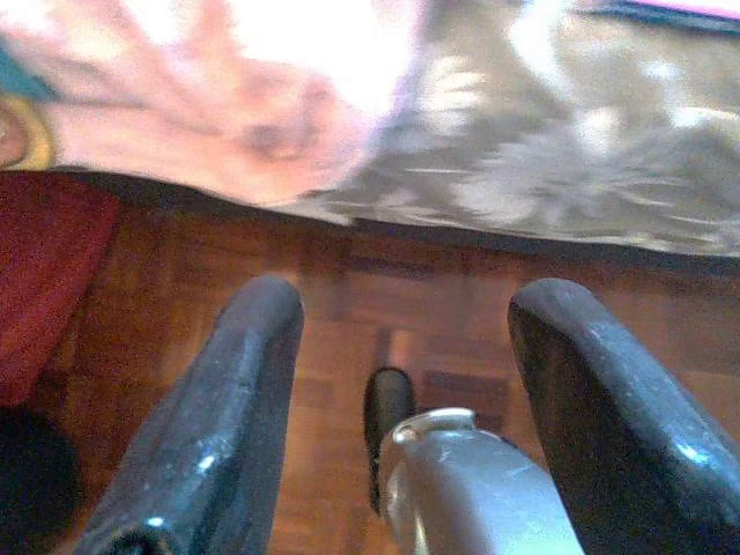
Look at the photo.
How far is the wooden floor seen at [347, 301] from where the picture was taken in centimeters? It's about 68.0cm away.
does the spot at pixel [635, 406] exceed 4cm in distance from the camera Yes.
I want to know how far the spot at pixel [471, 286] is from the camera. Give it in centimeters. Looks like 66.9cm.
Find the distance between the spot at pixel [562, 175] and the camera. Give it in centimeters. Approximately 33.3cm.
Quick one: the spot at pixel [489, 171] nearer the lens than the spot at pixel [442, 209]? Yes.
Could you check which is nearer to the camera, the spot at pixel [246, 32] or the spot at pixel [652, 502]? The spot at pixel [652, 502] is closer.
Checking: how far is the wooden floor seen at [347, 301] from the spot at pixel [652, 502] in centimeters? Close to 62.7cm.
how far apart the spot at pixel [635, 406] and the spot at pixel [489, 171]
Give it in centimeters. Roughly 29.8cm in a straight line.
